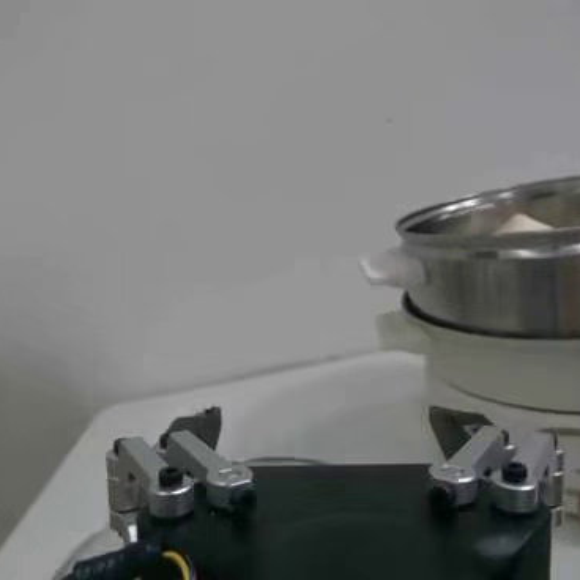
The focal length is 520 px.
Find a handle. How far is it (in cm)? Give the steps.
Pixel: (391, 268)
Endpoints: (366, 276), (421, 263)
Size in the image = √((421 − 366)² + (276 − 263)²) = 57 px
Real size ≈ 4.6 cm
Distance = focal length × real size ÷ size in the image = 520 × 4.6 ÷ 57 = 42.0 cm
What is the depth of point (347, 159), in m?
0.717
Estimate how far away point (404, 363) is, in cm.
71.3
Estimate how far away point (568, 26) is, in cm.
69.2
